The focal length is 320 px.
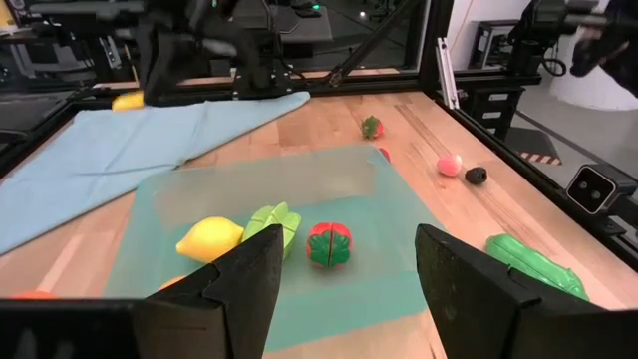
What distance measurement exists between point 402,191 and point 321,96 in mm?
422

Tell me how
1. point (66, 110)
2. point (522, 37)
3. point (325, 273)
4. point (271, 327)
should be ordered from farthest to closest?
point (522, 37), point (66, 110), point (325, 273), point (271, 327)

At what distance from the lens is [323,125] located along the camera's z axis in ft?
1.884

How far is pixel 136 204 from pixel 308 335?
7.45 inches

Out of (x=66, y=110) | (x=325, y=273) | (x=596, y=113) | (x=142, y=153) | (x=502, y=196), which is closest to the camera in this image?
(x=325, y=273)

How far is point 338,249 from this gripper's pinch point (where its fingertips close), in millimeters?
192

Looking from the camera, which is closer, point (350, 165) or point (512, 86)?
point (350, 165)

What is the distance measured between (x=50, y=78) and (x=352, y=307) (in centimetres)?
320.7

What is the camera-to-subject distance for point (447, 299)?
8.4cm

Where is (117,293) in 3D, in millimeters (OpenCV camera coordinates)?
(-144, 78, 225)

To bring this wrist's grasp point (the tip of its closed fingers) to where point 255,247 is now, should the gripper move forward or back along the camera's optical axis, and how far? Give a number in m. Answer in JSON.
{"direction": "back", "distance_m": 0.025}

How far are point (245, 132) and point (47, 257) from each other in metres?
0.316

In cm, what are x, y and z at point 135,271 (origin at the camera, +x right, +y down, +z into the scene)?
(-15.0, 7.1, 25.6)

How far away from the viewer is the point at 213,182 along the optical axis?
35.0 centimetres

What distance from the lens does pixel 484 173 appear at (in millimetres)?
416

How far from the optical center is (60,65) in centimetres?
239.8

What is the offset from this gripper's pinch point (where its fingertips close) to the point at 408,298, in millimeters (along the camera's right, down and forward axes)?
(57, 71, 141)

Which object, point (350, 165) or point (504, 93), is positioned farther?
point (504, 93)

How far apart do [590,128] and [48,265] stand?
3.275 metres

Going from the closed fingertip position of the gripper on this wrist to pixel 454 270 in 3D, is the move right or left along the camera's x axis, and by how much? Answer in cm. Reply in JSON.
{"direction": "right", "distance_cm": 2.3}

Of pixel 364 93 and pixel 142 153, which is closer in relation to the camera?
pixel 142 153

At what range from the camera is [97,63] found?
201.4 centimetres

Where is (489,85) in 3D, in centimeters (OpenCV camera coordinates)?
(38.2, -22.2, 73.0)

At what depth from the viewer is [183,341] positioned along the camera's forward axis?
0.147 feet

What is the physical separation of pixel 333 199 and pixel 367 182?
0.047m

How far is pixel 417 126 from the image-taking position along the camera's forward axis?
22.62 inches

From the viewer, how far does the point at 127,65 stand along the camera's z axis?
8.155 feet
